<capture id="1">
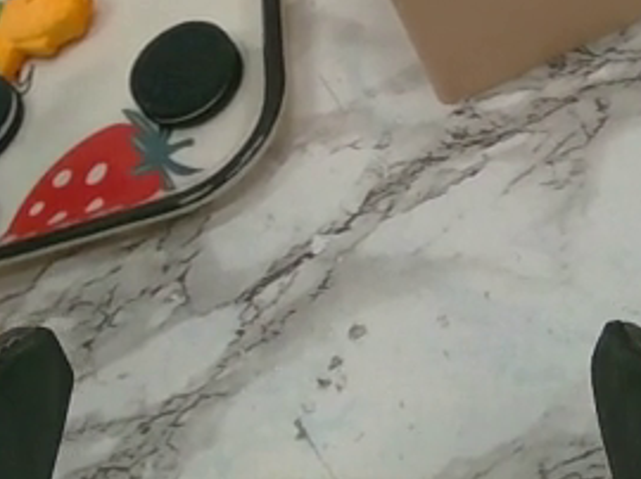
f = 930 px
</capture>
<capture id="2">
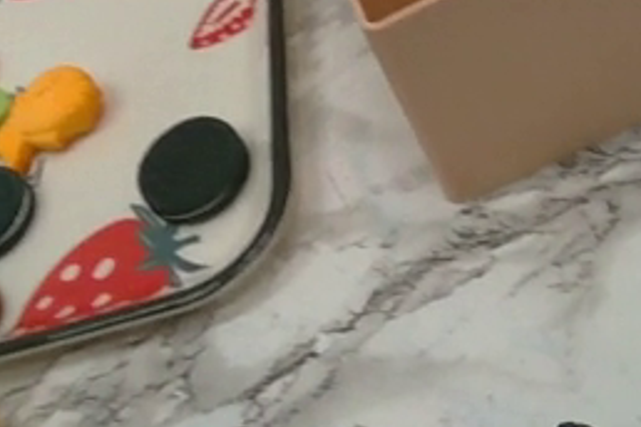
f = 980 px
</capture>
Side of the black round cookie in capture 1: left.
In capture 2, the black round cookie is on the left.
